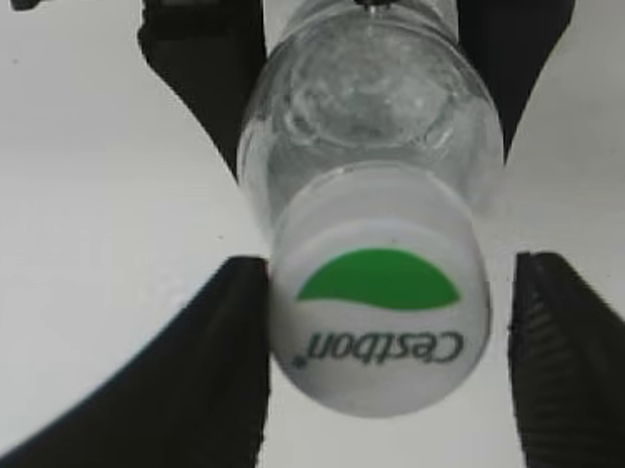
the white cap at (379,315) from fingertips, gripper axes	0.1 in left, 0.3 in up and 0.3 in back.
